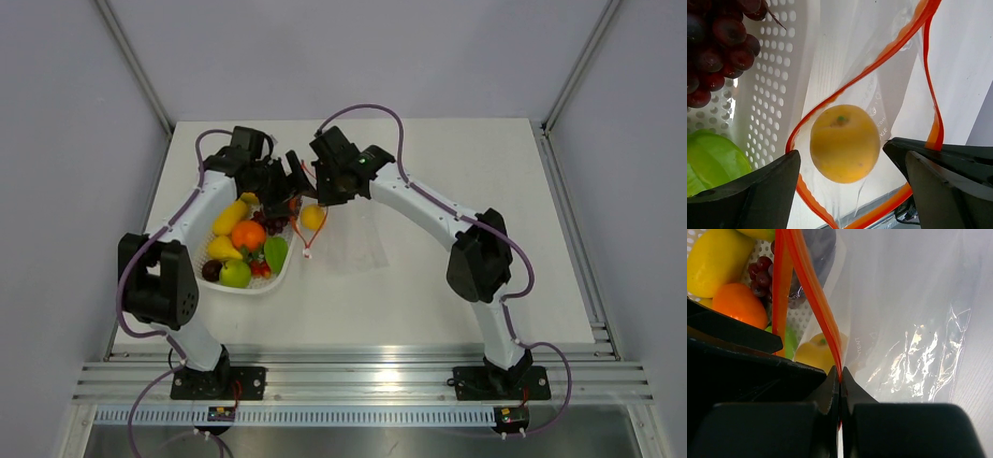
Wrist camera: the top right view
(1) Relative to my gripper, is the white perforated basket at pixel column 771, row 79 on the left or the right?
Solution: left
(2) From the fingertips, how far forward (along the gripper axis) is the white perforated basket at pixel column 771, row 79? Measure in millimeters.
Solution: 72
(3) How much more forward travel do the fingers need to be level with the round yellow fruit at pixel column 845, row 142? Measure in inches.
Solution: 0.2
